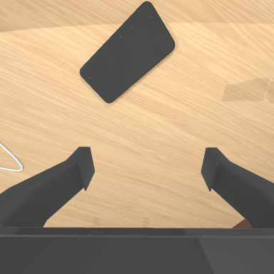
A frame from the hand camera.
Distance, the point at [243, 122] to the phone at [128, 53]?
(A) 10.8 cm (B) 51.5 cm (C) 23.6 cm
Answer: (C)
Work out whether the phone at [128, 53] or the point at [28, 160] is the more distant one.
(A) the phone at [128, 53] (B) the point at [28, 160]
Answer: (B)
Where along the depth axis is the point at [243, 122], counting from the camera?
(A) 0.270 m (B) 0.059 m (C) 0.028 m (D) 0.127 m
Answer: (A)
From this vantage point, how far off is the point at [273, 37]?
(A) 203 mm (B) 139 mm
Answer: (A)
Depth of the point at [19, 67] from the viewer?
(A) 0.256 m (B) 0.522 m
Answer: (A)
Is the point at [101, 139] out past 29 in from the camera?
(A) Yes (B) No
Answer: (B)
